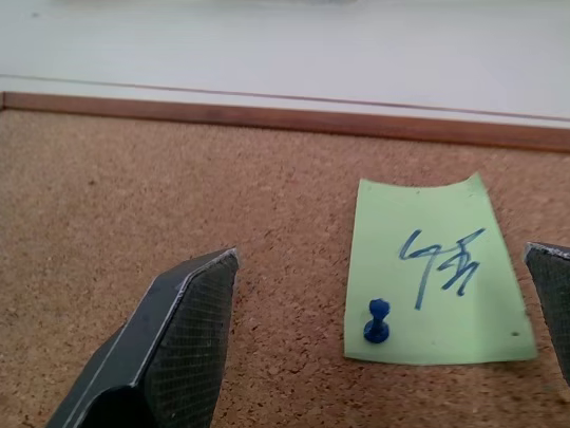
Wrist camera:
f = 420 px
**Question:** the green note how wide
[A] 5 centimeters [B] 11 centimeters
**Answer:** [A]

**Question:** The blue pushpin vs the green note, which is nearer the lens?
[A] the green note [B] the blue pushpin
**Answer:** [B]

